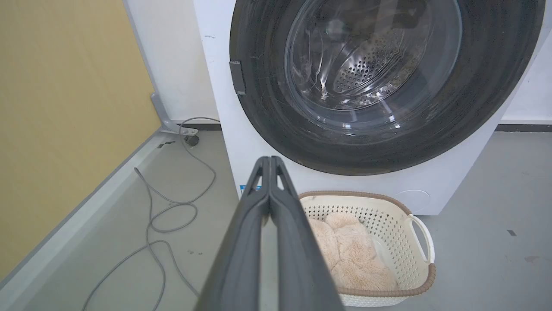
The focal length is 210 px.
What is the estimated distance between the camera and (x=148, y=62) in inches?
38.30

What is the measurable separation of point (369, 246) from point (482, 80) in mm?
390

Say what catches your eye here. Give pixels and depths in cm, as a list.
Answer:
- white washing machine (244, 144): 52.3 cm
- cream laundry basket (414, 242): 45.9 cm

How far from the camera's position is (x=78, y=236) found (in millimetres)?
694

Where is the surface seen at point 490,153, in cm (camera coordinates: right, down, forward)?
(90.9, 1.5, 85.0)

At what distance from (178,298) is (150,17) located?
101.2 cm

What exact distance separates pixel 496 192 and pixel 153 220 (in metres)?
1.196

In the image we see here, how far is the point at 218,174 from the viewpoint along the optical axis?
89.0 centimetres

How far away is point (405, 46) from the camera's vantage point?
1.280 feet

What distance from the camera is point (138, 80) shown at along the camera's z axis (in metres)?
0.915

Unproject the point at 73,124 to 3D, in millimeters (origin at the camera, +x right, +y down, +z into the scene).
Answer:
(-647, -84, 658)

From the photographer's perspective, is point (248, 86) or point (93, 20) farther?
point (93, 20)

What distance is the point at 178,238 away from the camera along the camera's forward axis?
664mm

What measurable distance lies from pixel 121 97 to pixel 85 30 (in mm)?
254

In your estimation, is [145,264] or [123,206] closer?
[145,264]

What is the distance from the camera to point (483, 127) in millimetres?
429

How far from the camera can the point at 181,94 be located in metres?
1.069

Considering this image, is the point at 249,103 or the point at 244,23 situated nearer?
the point at 244,23
